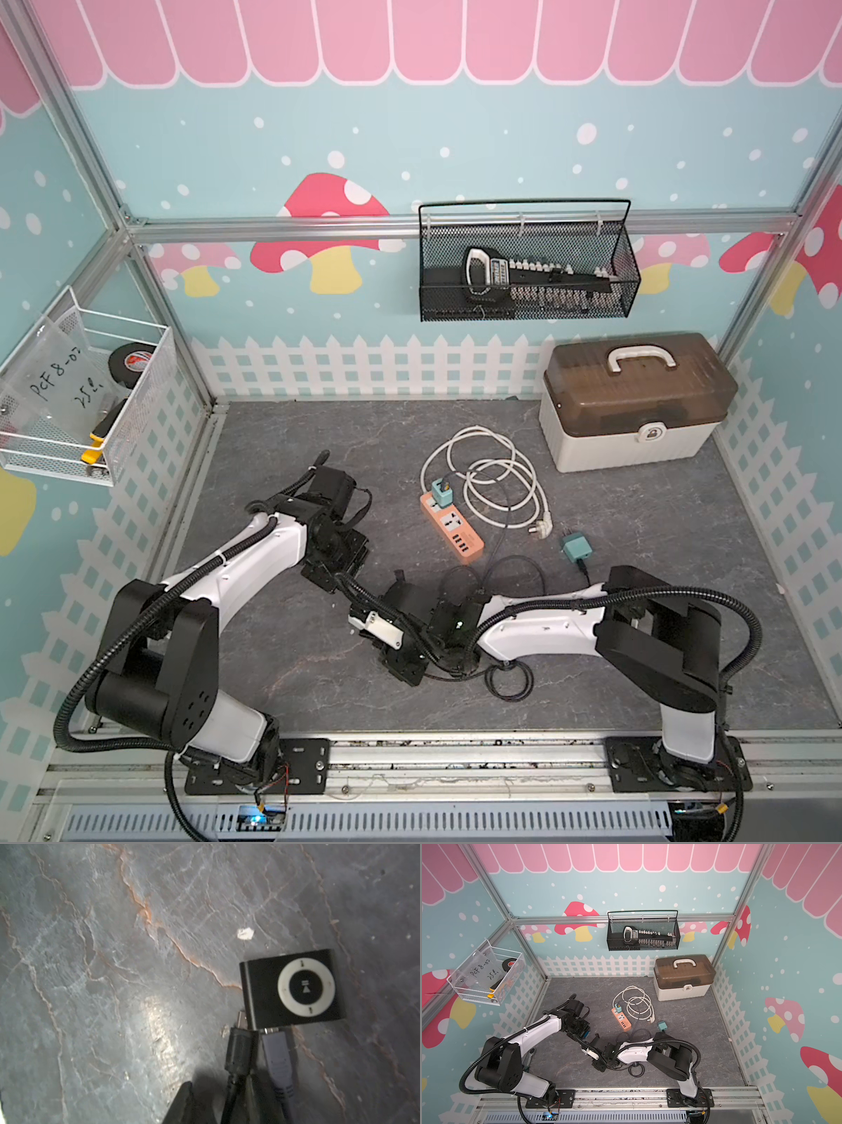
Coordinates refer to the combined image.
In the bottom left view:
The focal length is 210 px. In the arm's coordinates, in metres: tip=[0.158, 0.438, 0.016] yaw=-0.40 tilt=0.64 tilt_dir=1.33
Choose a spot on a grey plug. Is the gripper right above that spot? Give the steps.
Grey plug: at (278, 1056)
Spot straight below the gripper: (219, 1095)
Gap right in the picture ≈ 0.027 m
Gap up in the picture ≈ 0.019 m
Picture right, in the arm's axes = (cos(yaw), sin(yaw)) = (cos(-0.40), sin(-0.40)) = (0.921, -0.389)
Picture up, in the arm's axes = (-sin(yaw), cos(yaw)) = (0.389, 0.921)
Move = gap right · picture right + gap up · picture up = 0.027 · (0.921, -0.389) + 0.019 · (0.389, 0.921) = (0.032, 0.007) m
Goal = tip + move = (0.158, 0.438) + (0.032, 0.007) = (0.190, 0.445) m
Length of the move = √(0.032² + 0.007²) = 0.033 m
Lined up (within 0.02 m)? 0.033 ≥ 0.02, so no
